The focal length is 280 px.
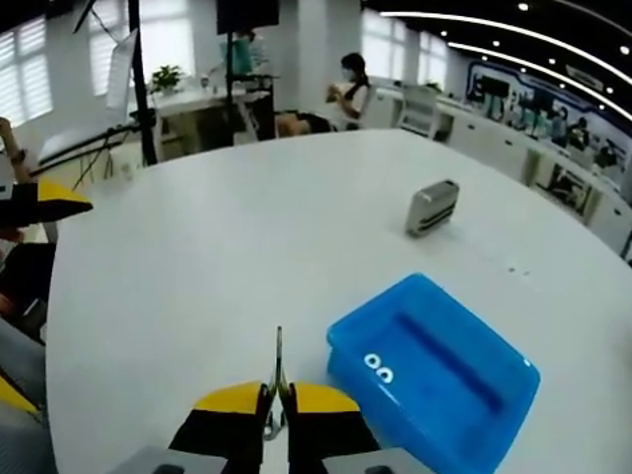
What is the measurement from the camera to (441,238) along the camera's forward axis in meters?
0.42

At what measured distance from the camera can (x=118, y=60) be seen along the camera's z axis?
0.54 meters

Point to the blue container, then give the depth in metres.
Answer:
(452,402), 0.198 metres

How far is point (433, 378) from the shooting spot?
219mm

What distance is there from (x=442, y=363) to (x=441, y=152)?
0.80 m

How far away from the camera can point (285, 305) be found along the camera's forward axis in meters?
0.28

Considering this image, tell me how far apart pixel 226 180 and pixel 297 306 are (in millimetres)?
335

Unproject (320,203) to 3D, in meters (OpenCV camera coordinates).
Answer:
(0.007, -0.055, 0.468)

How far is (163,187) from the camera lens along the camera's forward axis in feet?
1.60

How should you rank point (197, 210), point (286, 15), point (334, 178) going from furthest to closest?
point (286, 15) > point (334, 178) > point (197, 210)

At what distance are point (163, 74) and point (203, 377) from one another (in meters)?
3.11

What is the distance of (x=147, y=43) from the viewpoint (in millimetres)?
2817

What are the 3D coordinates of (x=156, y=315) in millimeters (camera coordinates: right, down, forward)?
(-160, 81, 247)

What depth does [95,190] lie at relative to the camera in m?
0.47

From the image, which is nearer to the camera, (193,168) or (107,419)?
(107,419)

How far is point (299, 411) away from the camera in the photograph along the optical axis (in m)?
0.07

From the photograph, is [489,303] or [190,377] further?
[489,303]

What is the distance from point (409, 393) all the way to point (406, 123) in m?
3.03
